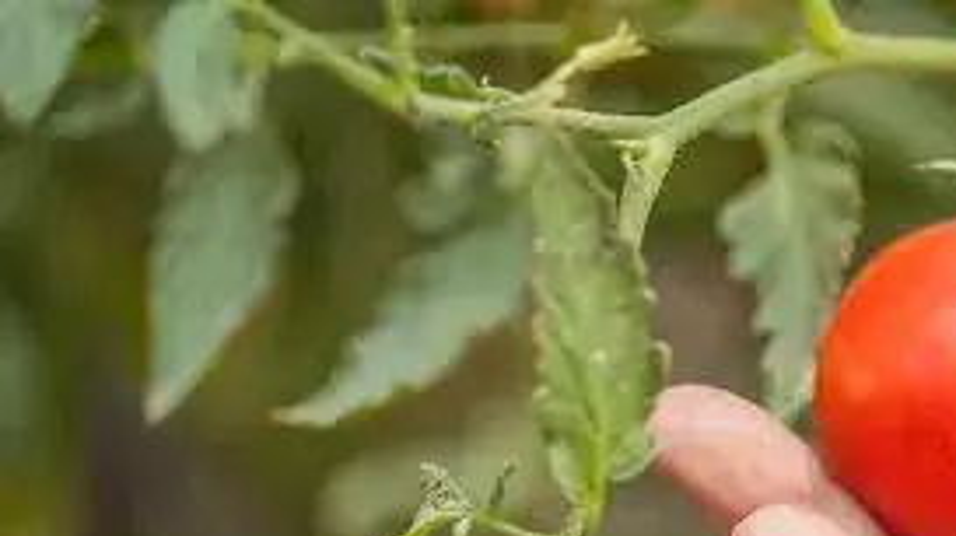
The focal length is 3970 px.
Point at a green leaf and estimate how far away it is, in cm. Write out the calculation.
Location: (586, 320)
Edge pixels: (558, 131), (597, 502)
Apparent size = √((597 - 558)² + (502 - 131)²) = 373 px
True size ≈ 5.0 cm
Distance = focal length × true size / apparent size = 3970 × 5.0 / 373 = 53.2 cm
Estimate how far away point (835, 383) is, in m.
0.616
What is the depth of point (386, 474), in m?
0.797
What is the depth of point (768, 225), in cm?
67.3
